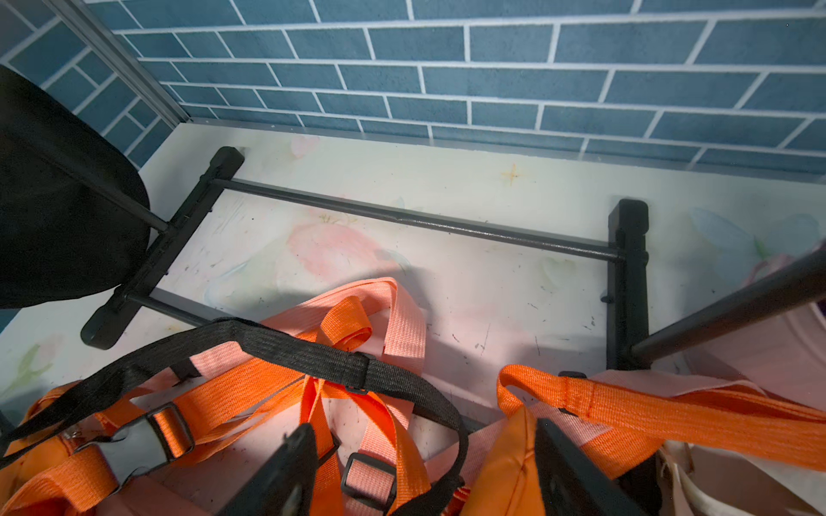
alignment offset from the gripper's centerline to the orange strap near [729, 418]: 198 millimetres right; 74 millimetres down
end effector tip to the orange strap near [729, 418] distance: 220 millimetres
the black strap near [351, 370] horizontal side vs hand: left
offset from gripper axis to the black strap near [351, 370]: 56 millimetres left; 90 millimetres down
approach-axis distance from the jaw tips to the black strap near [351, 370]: 116 millimetres
